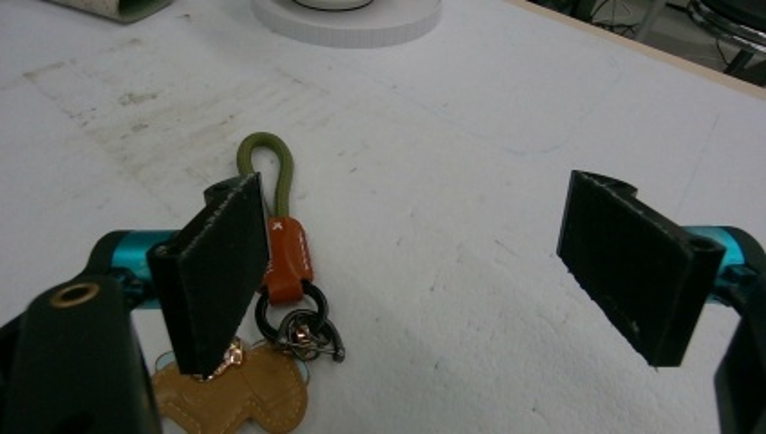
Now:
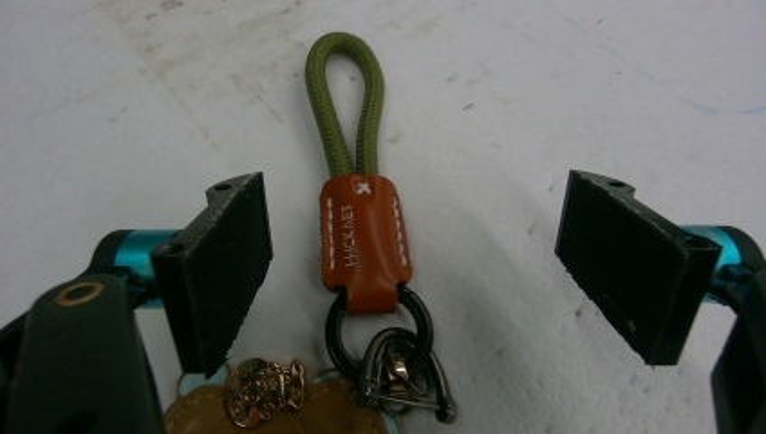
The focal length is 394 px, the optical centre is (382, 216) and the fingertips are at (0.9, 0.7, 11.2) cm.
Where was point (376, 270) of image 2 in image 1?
[287, 273]
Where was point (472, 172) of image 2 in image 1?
[357, 211]
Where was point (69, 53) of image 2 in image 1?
[65, 167]
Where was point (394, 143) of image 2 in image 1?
[302, 199]
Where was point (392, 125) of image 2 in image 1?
[300, 188]
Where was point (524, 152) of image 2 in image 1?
[393, 194]
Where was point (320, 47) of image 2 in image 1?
[247, 143]
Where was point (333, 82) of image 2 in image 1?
[257, 165]
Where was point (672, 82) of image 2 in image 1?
[494, 138]
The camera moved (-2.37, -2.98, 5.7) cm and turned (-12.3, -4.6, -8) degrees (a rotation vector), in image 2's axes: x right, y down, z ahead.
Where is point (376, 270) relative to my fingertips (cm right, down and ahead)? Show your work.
Match in image 1: (287, 273)
Lens distortion: small
With the camera's turn undone = (287, 273) rotated by (12.3, 4.6, 8) degrees = (319, 177)
Disparity in y = 177 - 270 = -93 px
Pixels from centre = 177 - 216 = -39 px
Depth = (focal length * move down - pixels from centre * move ahead) / disparity = (394 * (-2.98) - (-39) * 5.7) / (-93) = (-1174.12 - (-222.3)) / (-93) = -951.82 / (-93) = 10.2 cm
Right of the camera = (x - centre x) * depth / focal length = (376 - 382) * 10.2 / 394 = -0.2 cm
Down from the camera = (y - centre y) * depth / focal length = (270 - 216) * 10.2 / 394 = 1.4 cm
Offset = (right, down, depth) - fingertips = (-0.2, 1.4, 10.2) - (0.9, 0.7, 11.2) = (-1.1, 0.7, -1.0) cm
Is that point where the fingertips would close? yes
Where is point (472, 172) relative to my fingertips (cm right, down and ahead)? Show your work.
Match in image 1: (357, 211)
Lens distortion: small
With the camera's turn undone = (357, 211) rotated by (12.3, 4.6, 8) degrees = (395, 124)
Disparity in x = 395 - 472 = -77 px
Pixels from centre = 395 - 382 = 13 px
Depth = (focal length * move right - pixels from centre * move ahead) / disparity = (394 * (-2.37) - 13 * 5.7) / (-77) = (-933.78 - 74.1) / (-77) = -1007.88 / (-77) = 13.1 cm
Right of the camera = (x - centre x) * depth / focal length = (472 - 382) * 13.1 / 394 = 3.0 cm
Down from the camera = (y - centre y) * depth / focal length = (172 - 216) * 13.1 / 394 = -1.5 cm
Offset = (right, down, depth) - fingertips = (3.0, -1.5, 13.1) - (0.9, 0.7, 11.2) = (2.1, -2.2, 1.9) cm
Is that point where the fingertips would close? no
